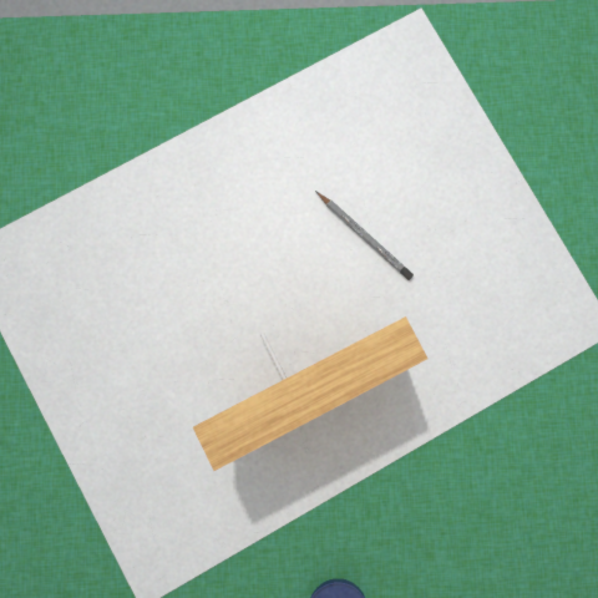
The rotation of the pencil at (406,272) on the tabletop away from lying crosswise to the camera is 43 degrees.
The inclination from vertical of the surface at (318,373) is 90 degrees.
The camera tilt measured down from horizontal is 83 degrees.
